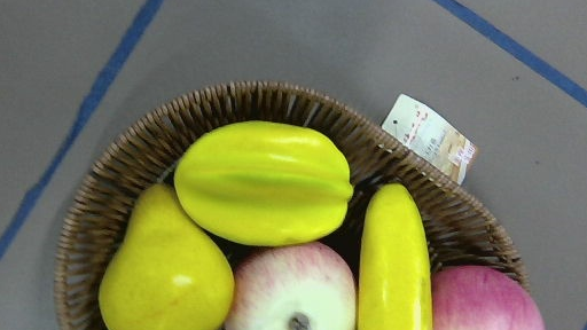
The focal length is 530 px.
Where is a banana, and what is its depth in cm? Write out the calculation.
Pixel: (394, 288)
Edges: (358, 301), (430, 301)
Apparent size = 430 - 358 = 72 px
Actual size ~ 3.9 cm
Depth = focal length * actual size / apparent size = 530 * 3.9 / 72 = 28.7 cm
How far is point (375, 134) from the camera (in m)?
0.32
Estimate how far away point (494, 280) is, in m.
0.32
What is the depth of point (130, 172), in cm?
31.5
